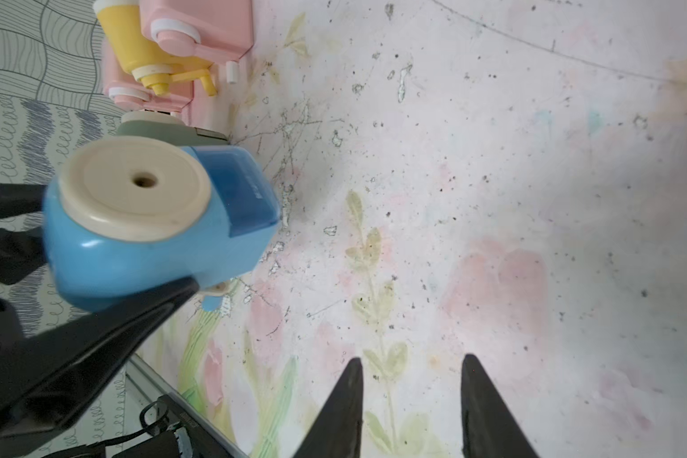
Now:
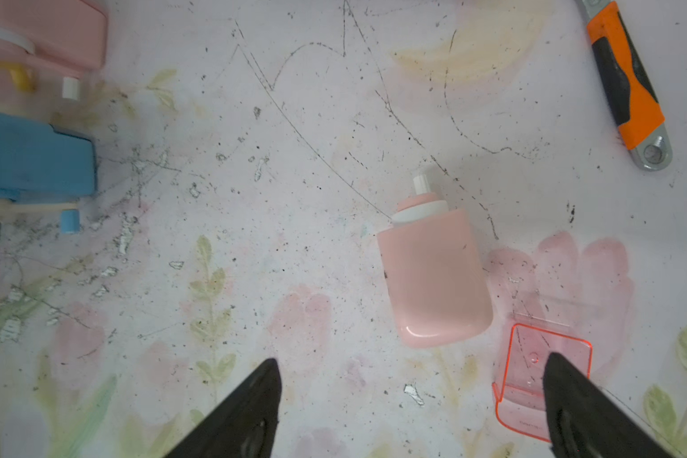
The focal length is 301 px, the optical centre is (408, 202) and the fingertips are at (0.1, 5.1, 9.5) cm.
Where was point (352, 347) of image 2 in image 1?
[605, 347]
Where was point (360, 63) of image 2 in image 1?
out of view
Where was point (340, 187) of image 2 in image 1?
[531, 62]
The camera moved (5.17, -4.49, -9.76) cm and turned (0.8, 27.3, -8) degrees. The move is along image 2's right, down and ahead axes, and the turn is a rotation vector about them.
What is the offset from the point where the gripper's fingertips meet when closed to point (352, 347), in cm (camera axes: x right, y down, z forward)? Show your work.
In image 1: (605, 347)
Lens distortion: small
With the camera's turn undone = (605, 347) rotated by (-0.8, -27.3, 8) degrees = (422, 343)
Disparity in x = 422 - 352 = 70 px
Pixels from centre = 422 - 408 = 14 px
Depth = (focal length * move right - pixels from centre * move ahead) / disparity = (301 * 5.17 - 14 * (-9.76)) / 70 = (1556.17 - (-136.64)) / 70 = 1692.81 / 70 = 24.2 cm
Right of the camera ~ -4.5 cm
Down from the camera ~ 10.9 cm
Offset = (right, down, depth) - fingertips = (-4.5, 10.9, 24.2) - (0.1, 5.1, 9.5) = (-4.6, 5.8, 14.7) cm
Is that point where the fingertips would close? no
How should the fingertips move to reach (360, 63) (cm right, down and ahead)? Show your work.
In image 1: out of view, so can't triangulate
Estimated depth ~ 26.2 cm
Right of the camera ~ -4.1 cm
Down from the camera ~ -11.3 cm
Offset = (right, down, depth) - fingertips = (-4.1, -11.3, 26.2) - (0.1, 5.1, 9.5) = (-4.2, -16.4, 16.7) cm
Is that point where the fingertips would close? no
